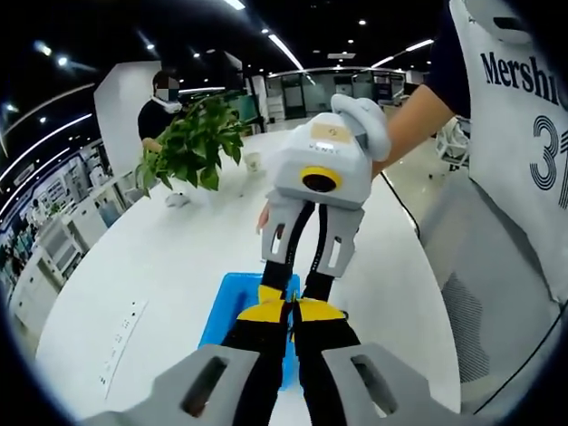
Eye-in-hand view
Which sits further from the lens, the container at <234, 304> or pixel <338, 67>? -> My answer is pixel <338, 67>.
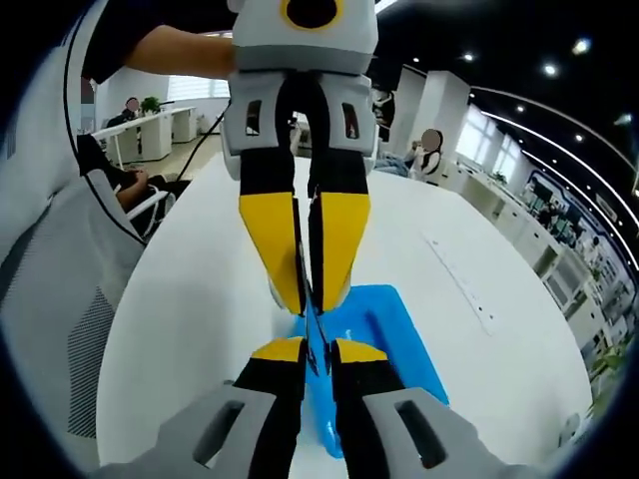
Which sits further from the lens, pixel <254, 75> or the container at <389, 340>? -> My answer is the container at <389, 340>.
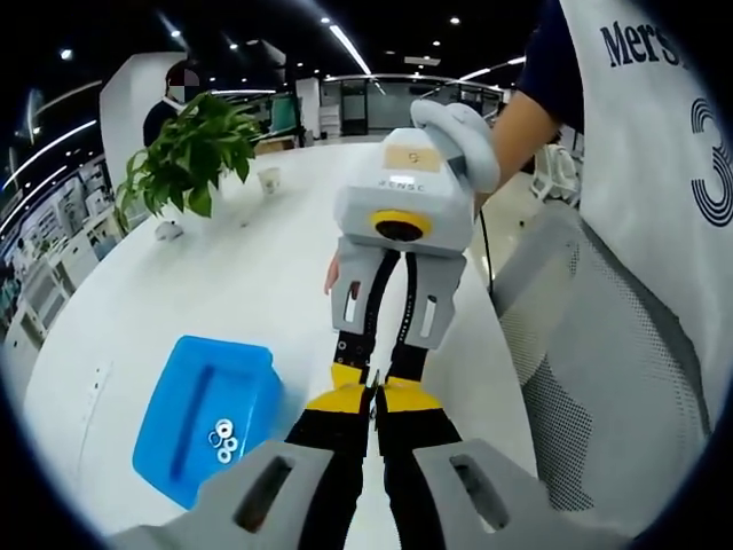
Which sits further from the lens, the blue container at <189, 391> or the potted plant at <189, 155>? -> My answer is the potted plant.
